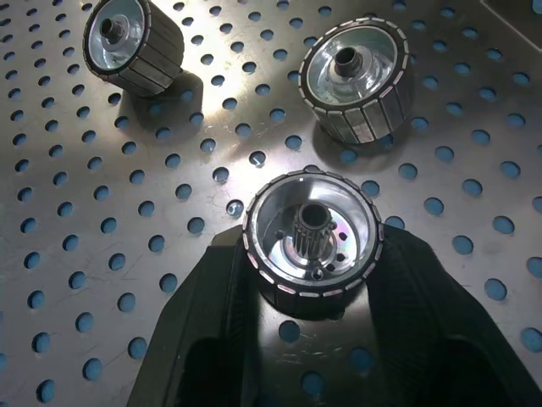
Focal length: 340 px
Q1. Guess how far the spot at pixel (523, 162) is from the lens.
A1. 10.9 cm

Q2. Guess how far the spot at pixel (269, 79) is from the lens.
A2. 14.0 cm

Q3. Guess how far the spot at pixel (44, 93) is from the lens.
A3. 15.5 cm

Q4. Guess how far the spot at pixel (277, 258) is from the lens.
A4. 9.7 cm

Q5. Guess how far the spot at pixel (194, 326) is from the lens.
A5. 6.6 cm

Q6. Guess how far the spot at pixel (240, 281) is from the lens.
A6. 8.8 cm

